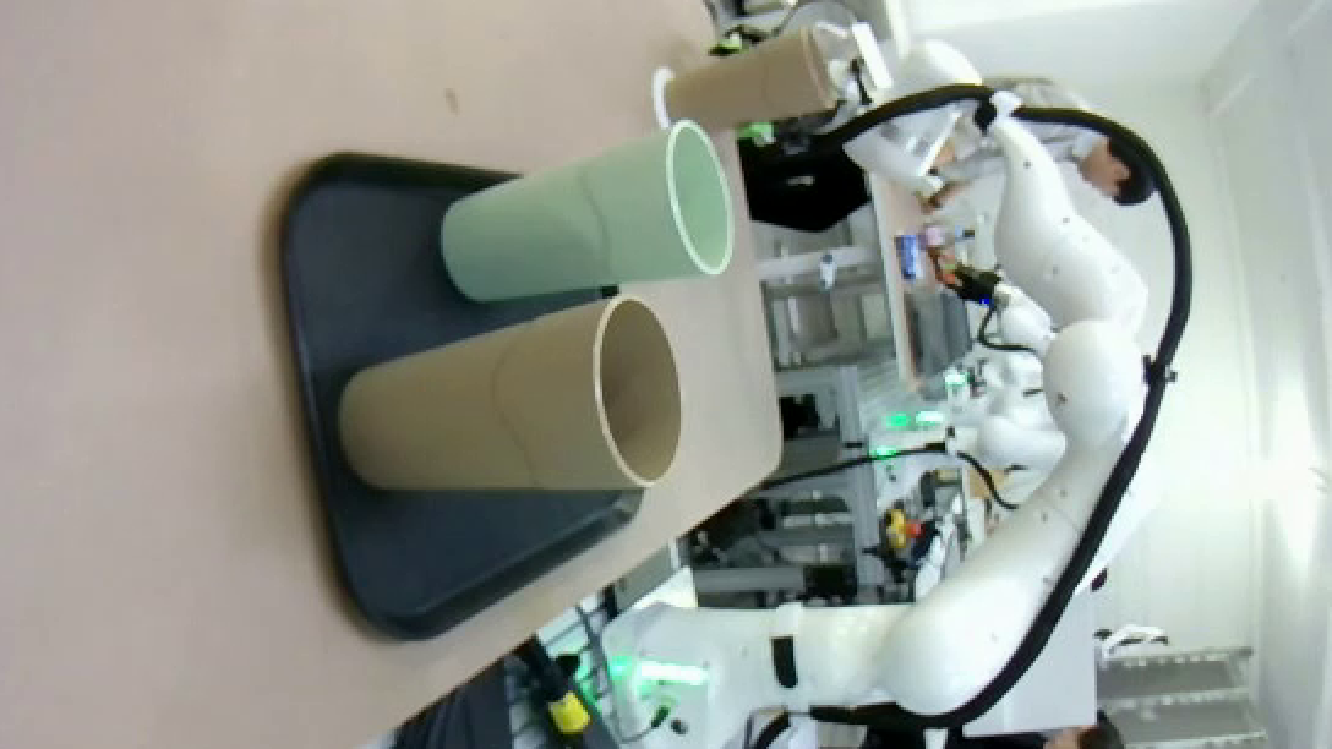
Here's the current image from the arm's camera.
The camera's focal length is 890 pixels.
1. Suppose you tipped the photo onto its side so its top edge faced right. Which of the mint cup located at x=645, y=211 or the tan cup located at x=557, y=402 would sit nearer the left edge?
the tan cup
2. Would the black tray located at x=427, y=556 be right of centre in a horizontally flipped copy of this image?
yes
